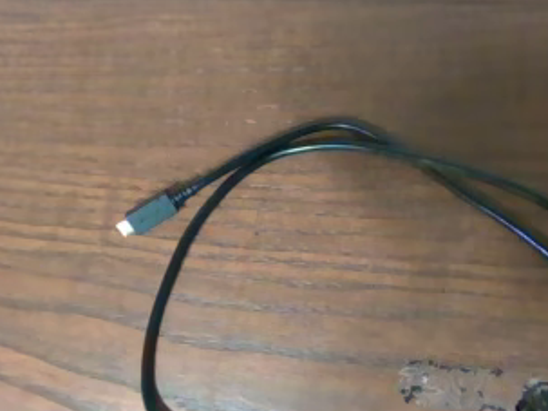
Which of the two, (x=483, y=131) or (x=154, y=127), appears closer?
(x=483, y=131)

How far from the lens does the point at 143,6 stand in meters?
0.268

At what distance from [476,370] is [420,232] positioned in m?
0.053

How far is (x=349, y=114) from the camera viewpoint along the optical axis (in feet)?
0.795

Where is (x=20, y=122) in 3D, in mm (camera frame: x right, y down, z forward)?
(-120, -40, 270)

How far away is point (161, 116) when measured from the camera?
25.7cm

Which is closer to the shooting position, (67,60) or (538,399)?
(538,399)

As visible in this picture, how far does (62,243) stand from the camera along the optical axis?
0.255 meters

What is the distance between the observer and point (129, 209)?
0.827 feet

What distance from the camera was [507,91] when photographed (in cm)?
23.3

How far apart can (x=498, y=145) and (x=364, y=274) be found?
68 mm

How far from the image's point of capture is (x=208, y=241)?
24.3 centimetres

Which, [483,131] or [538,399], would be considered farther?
[483,131]

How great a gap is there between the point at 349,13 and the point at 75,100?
127 mm

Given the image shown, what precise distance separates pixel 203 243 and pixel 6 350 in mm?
104

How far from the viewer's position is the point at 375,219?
23.3cm

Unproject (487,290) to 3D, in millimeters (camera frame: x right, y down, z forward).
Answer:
(77, 31, 222)

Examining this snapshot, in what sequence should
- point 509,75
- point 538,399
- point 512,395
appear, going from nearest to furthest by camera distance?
point 538,399
point 512,395
point 509,75

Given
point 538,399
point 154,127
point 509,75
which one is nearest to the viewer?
point 538,399

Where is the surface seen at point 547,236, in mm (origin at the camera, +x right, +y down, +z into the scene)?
(97, 11, 221)

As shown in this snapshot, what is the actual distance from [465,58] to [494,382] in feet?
0.399

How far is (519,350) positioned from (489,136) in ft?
0.259

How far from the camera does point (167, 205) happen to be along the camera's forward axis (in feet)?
0.805
